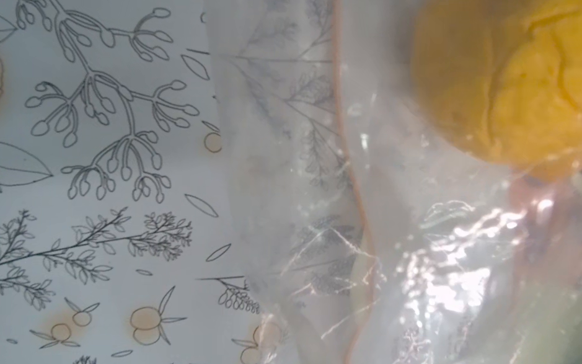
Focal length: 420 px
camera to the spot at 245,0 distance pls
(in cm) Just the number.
15
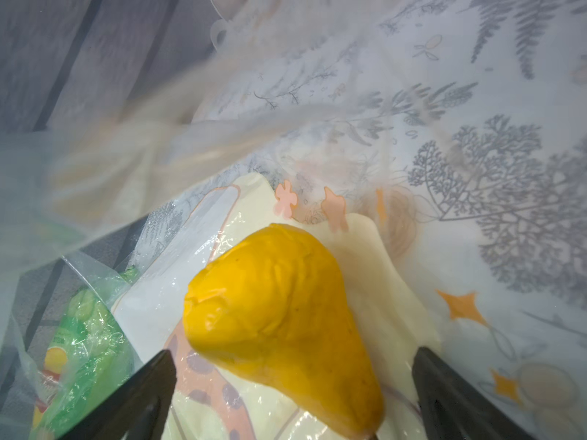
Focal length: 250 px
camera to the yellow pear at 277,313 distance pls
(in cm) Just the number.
8
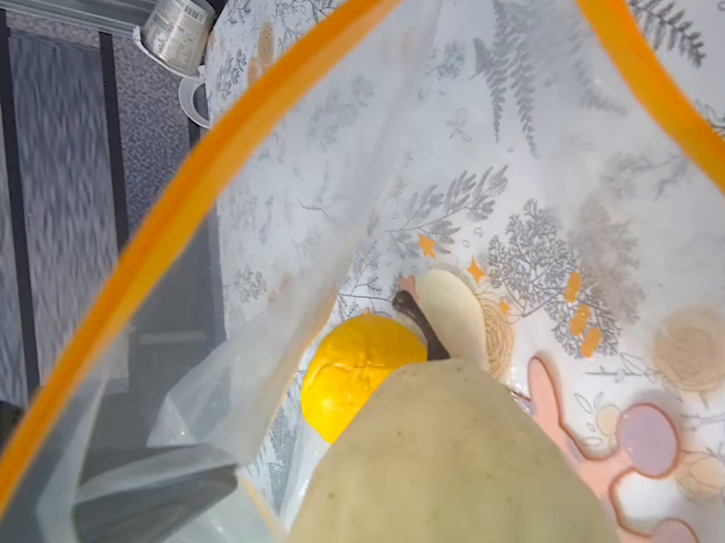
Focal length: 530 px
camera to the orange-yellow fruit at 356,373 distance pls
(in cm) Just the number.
25
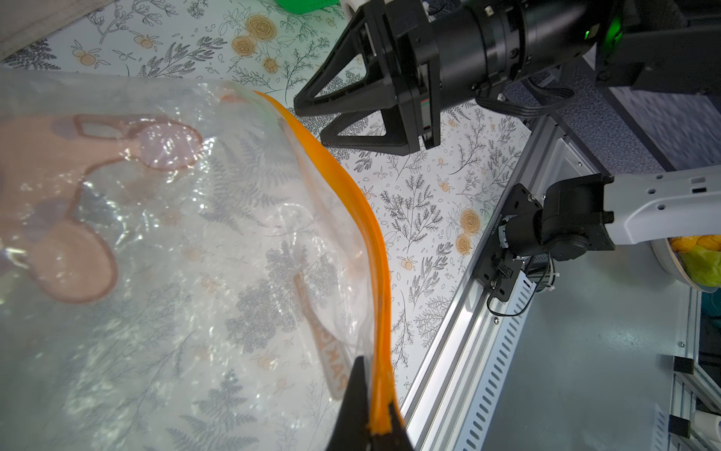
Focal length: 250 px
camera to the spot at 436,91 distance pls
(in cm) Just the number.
16
